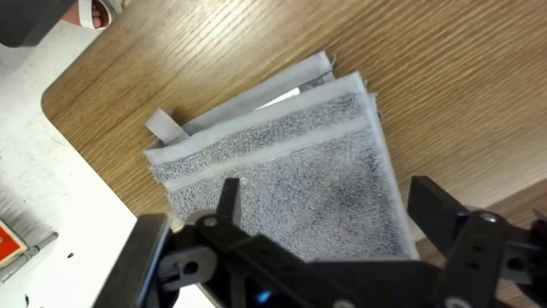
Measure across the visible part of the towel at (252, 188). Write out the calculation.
Real size ≈ 19.6 cm
Endpoints: (174, 211), (387, 151)
Size in pixels = √((387 − 174)² + (211 − 151)²) = 221 px
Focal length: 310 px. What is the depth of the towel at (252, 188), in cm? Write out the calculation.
Depth = focal length × real size ÷ size in pixels = 310 × 19.6 ÷ 221 = 27.5 cm
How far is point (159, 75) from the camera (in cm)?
25.9
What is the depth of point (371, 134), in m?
0.245
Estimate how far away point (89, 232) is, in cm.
130.6
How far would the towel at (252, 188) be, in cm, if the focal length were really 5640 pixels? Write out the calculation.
Depth = focal length × real size ÷ size in pixels = 5640 × 19.6 ÷ 221 = 500.2 cm
